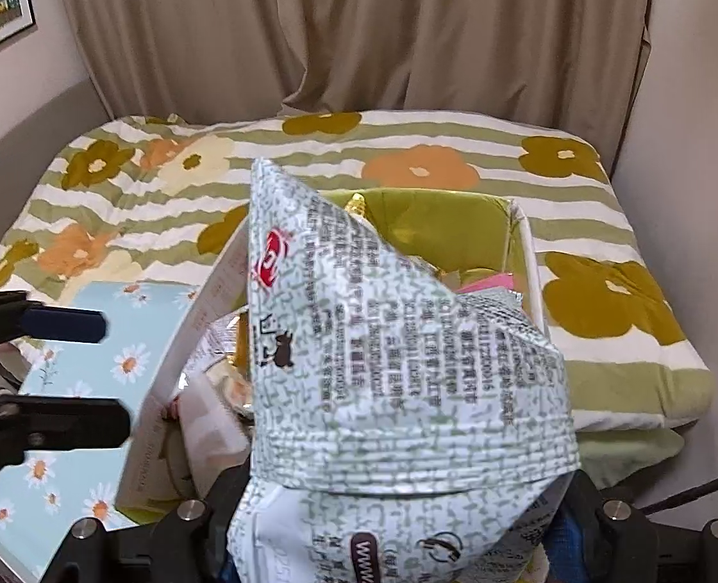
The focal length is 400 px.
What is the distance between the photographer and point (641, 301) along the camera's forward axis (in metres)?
0.53

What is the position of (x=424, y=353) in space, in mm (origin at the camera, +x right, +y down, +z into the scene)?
(12, 11, 71)

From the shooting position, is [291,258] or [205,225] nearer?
[291,258]

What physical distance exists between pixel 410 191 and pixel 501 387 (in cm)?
31.8

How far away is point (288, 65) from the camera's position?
4.364 ft

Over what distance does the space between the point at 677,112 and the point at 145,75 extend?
1973 millimetres

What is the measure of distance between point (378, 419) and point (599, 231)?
0.85m

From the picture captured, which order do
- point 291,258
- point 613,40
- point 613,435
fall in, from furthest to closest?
point 613,40 → point 613,435 → point 291,258

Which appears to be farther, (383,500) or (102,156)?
(102,156)

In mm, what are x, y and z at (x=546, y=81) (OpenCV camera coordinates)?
(619, -754, 1115)

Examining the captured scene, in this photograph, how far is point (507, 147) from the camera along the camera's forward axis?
1025mm

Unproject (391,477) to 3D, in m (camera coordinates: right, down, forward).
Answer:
(0.005, 0.033, 0.064)

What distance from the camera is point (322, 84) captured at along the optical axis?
4.342 ft

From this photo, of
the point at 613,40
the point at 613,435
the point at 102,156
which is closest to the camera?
the point at 613,435

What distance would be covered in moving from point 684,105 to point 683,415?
2.641 feet

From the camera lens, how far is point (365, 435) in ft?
0.22

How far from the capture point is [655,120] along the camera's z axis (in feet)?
2.72

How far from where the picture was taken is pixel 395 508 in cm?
6.2

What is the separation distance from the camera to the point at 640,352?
45.4 cm

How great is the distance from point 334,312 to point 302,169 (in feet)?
3.40

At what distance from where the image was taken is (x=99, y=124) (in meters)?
1.41

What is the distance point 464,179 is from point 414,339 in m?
0.93
